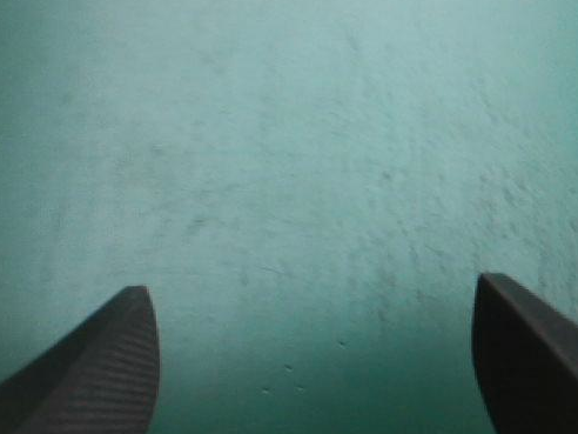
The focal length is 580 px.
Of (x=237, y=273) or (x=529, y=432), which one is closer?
(x=529, y=432)

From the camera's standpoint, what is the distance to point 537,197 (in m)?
0.390

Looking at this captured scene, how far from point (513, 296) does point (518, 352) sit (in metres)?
0.011

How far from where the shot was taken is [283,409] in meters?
0.271

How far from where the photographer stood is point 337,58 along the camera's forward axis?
1.115 ft

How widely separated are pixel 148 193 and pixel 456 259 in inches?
7.19

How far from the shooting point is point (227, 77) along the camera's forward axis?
0.301 m

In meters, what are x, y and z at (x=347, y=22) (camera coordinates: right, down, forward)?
(0.036, -0.120, 0.351)

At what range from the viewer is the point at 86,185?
0.836 feet

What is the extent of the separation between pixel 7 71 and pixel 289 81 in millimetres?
139

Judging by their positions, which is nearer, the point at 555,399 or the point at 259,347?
the point at 555,399

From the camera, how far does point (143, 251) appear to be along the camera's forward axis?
260mm

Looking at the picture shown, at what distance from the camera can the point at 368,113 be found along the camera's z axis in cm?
34.0

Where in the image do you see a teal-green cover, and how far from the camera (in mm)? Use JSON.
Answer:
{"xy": [313, 94], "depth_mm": 325}

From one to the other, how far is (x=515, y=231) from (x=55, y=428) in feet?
1.117

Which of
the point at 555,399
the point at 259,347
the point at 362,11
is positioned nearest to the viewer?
the point at 555,399

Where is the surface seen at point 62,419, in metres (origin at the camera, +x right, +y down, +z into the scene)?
(-0.030, 0.027, 0.082)

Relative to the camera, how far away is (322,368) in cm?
28.5
